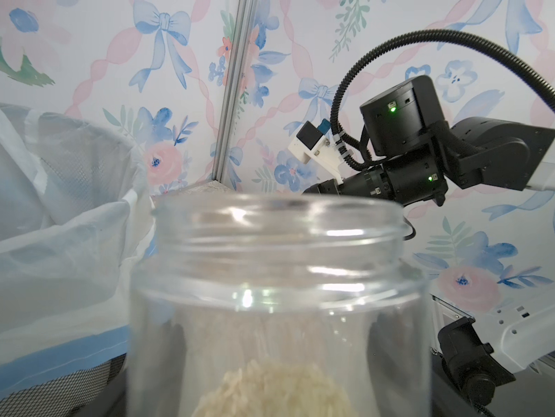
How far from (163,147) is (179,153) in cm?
6.1

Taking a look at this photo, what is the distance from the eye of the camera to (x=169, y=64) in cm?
55.6

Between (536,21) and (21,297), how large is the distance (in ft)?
2.54

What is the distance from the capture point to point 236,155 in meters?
0.84

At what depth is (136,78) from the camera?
504 mm

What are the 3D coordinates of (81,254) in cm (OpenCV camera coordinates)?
(-11.2, 2.4, 13.2)

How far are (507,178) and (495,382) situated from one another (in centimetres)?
31.1

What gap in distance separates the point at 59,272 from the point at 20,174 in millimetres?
206

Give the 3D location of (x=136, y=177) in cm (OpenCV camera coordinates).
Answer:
(-12.2, -2.5, 20.1)

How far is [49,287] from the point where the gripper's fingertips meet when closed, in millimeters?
129

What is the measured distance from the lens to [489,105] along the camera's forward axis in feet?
1.63

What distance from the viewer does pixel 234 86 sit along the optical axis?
0.74 m

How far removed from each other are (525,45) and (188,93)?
735 millimetres

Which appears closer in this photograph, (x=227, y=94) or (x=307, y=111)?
(x=307, y=111)

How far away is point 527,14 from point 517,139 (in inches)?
16.56

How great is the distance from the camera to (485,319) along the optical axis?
1.178 ft

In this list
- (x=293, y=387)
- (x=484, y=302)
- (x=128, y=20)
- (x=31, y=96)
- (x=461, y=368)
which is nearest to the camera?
(x=293, y=387)

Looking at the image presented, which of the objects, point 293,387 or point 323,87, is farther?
point 323,87

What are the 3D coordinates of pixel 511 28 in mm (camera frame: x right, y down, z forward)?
(445, -320, 451)

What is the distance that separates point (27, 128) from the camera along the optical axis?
0.24 meters

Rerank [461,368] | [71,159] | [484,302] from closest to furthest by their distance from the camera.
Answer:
1. [71,159]
2. [461,368]
3. [484,302]

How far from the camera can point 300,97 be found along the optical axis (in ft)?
2.22

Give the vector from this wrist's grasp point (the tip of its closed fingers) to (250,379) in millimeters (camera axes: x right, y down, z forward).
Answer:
(-5, -18, -45)

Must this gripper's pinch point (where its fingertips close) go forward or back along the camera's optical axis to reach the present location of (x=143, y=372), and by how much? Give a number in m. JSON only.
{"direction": "back", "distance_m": 0.043}

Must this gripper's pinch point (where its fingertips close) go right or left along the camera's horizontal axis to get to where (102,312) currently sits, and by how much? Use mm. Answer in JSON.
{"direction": "left", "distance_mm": 113}

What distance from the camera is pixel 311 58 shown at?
635mm

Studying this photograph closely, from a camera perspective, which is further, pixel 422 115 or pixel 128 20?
pixel 128 20
